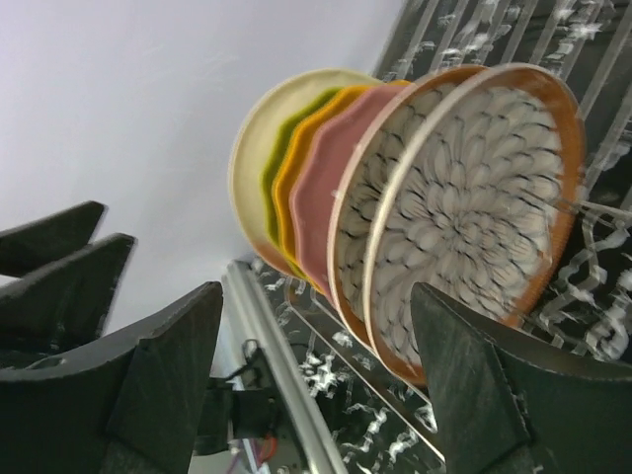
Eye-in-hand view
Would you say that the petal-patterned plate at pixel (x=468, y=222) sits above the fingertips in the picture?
Yes.
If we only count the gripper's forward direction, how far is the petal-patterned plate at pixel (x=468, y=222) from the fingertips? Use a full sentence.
The along-axis distance from the fingertips to the petal-patterned plate at pixel (x=468, y=222) works out to 10.5 cm.
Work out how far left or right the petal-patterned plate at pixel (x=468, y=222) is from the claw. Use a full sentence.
The arm's lateral step to align the jaws with the petal-patterned plate at pixel (x=468, y=222) is 10.8 cm right.
